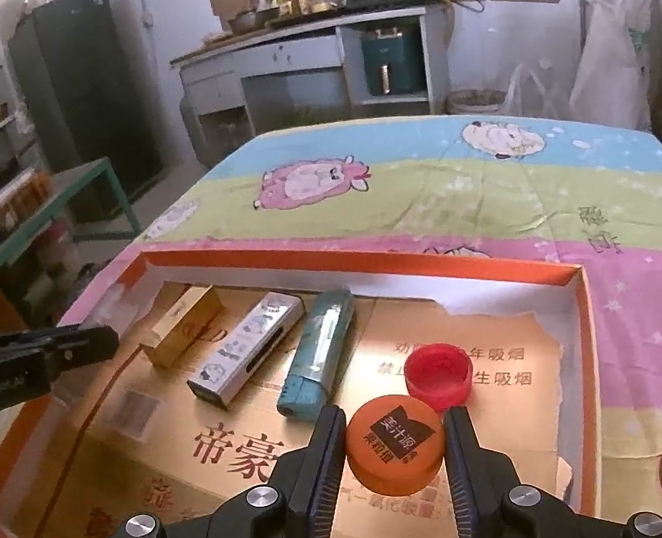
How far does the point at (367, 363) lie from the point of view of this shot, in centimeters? About 19.9 centimeters from the camera.
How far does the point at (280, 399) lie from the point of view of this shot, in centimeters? About 18.1 centimeters from the camera.
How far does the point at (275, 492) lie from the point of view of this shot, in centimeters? About 7.7 centimeters from the camera.
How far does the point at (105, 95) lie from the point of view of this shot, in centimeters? About 223.2 centimeters from the camera.
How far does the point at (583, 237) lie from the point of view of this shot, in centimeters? About 24.3 centimeters from the camera.
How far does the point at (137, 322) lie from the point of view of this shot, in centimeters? About 28.4 centimeters from the camera.
